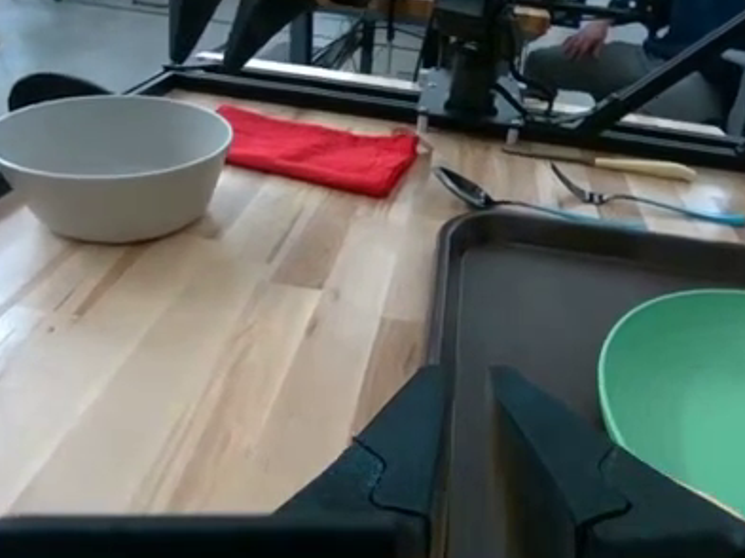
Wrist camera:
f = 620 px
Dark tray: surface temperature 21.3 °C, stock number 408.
<question>How far is it from the fingertips to the tray @ (512, 306)? Measure in cm. Answer in JSON.</question>
<answer>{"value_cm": 33.9}</answer>
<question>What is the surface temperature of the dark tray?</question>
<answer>The dark tray's surface temperature is 21.3 °C.</answer>
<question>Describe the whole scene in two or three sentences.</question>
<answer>A wooden tabletop holds a pale grey bowl, a folded red cloth and a dark tray with a green bowl on it. A spoon, a fork and a knife lie near the far edge of the table. Dark gripper fingers reach in from the bottom, and part of a seated person can be seen in the background behind some black equipment.</answer>
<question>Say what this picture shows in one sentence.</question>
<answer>The picture shows a robot gripper over a wooden table set with bowls, a dark tray, a red cloth and some cutlery.</answer>
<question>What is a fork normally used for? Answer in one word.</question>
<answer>Eating</answer>
